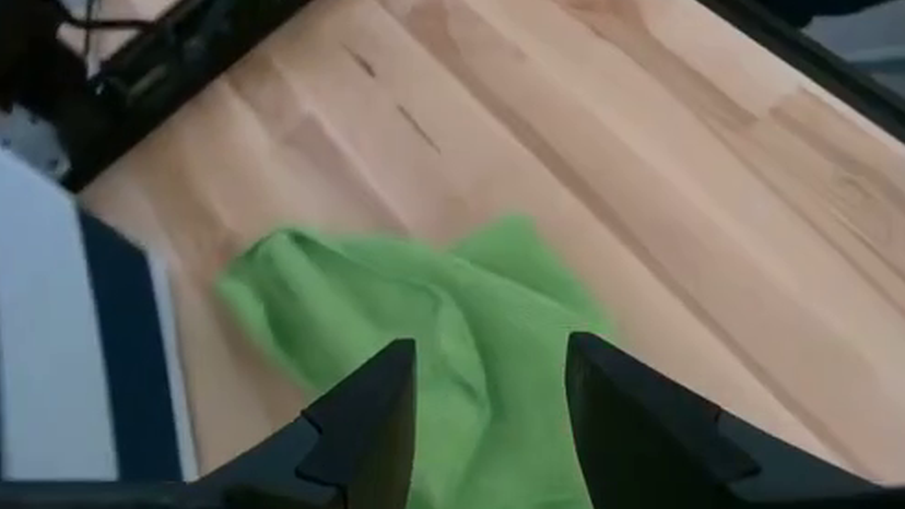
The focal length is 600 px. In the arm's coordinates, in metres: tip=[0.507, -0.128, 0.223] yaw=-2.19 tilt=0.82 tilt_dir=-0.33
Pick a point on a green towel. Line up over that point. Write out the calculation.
Green towel: at (327, 295)
Spot straight below the gripper: (595, 468)
Error right in the picture ≈ -0.124 m
Error up in the picture ≈ 0.085 m
Picture right, in the arm's axes = (cos(yaw), sin(yaw)) = (cos(-2.19), sin(-2.19)) = (-0.580, -0.814)
Picture up, in the arm's axes = (-sin(yaw), cos(yaw)) = (0.814, -0.580)
Move = error right × picture right + error up × picture up = -0.124 × (-0.580, -0.814) + 0.085 × (0.814, -0.580) = (0.141, 0.052) m
New position = tip + move = (0.507, -0.128) + (0.141, 0.052) = (0.648, -0.076) m
Length of the move = √(0.141² + 0.052²) = 0.150 m
Lined up before the move (within 0.02 m)? 0.150 ≥ 0.02, so no
